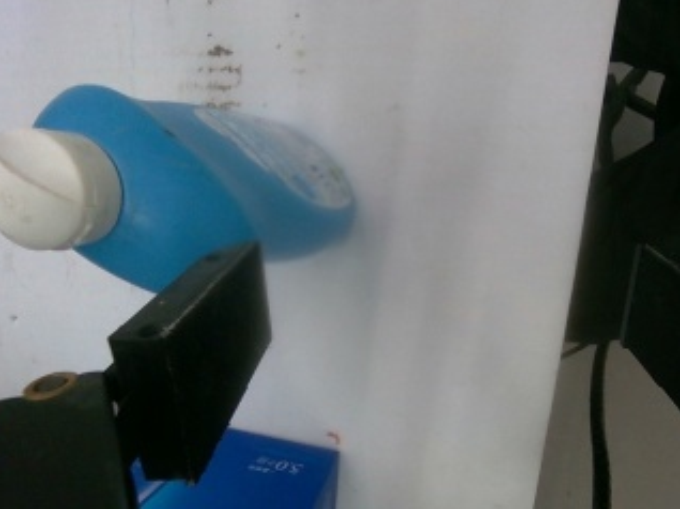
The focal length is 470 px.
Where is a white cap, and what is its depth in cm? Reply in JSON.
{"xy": [28, 189], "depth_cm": 11.5}
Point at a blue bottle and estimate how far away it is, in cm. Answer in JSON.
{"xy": [212, 193], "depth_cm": 15.1}
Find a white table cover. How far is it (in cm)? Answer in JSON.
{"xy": [460, 157], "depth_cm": 28.5}
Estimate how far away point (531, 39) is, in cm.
26.8
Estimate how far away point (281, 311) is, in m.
0.323
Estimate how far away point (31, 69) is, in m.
0.320
